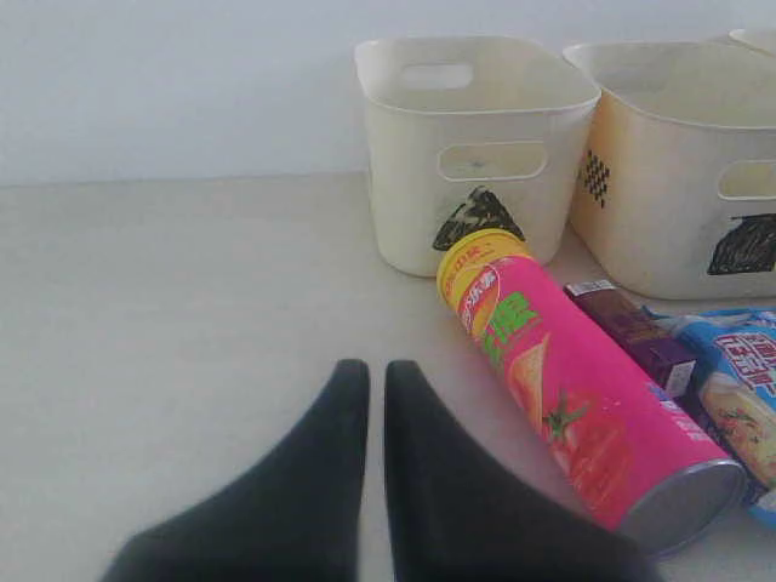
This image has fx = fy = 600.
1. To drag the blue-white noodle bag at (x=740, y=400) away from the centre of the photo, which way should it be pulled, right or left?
right
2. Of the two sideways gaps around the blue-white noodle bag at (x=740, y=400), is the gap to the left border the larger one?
yes
